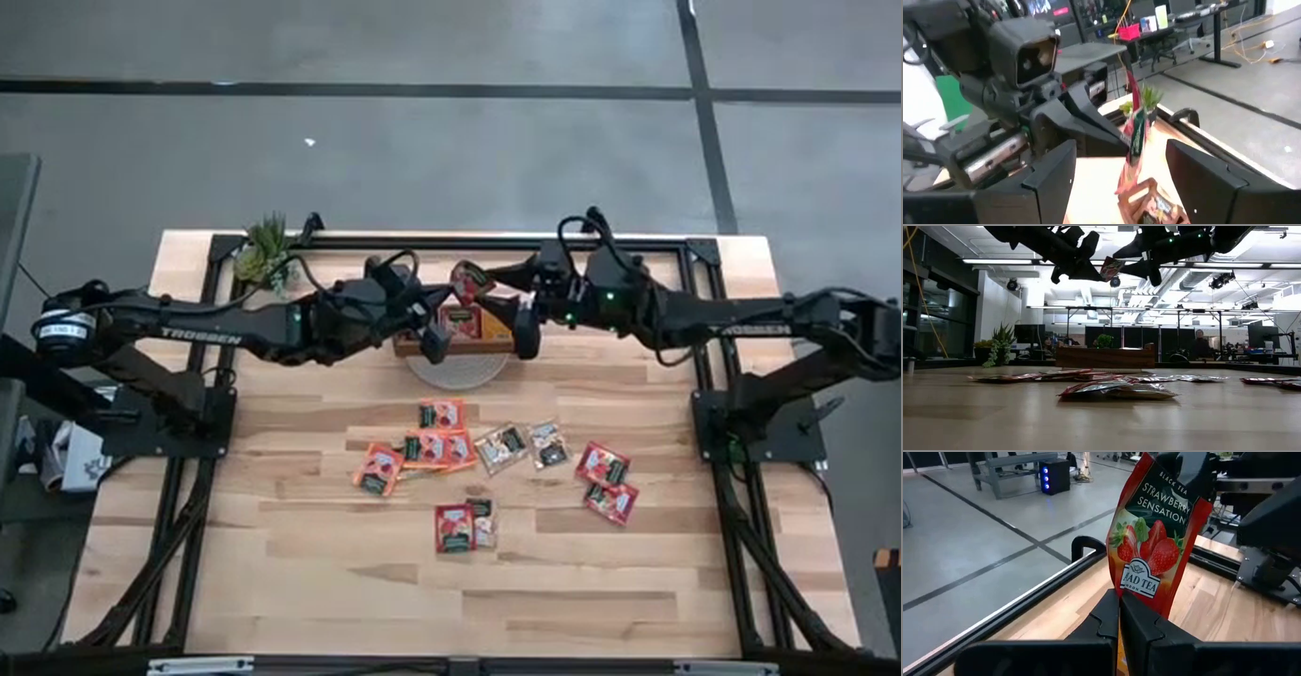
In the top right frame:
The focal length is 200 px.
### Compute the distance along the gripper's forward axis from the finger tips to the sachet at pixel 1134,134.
0.5 cm

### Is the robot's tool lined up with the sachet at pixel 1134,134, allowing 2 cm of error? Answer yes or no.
yes

